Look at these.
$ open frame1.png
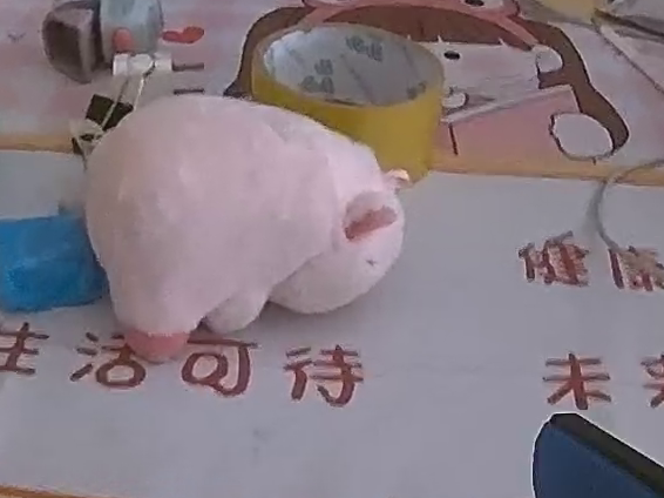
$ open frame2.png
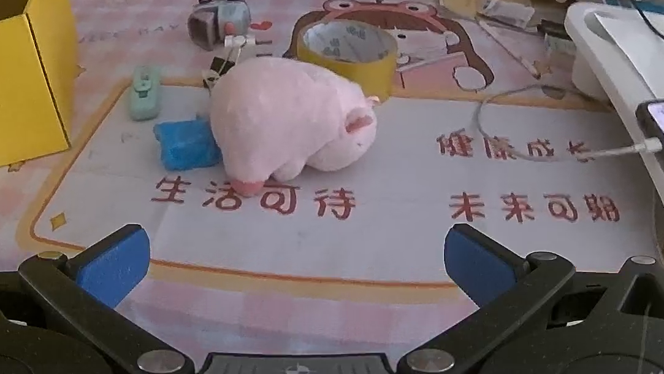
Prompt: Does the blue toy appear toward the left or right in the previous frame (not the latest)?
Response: Left

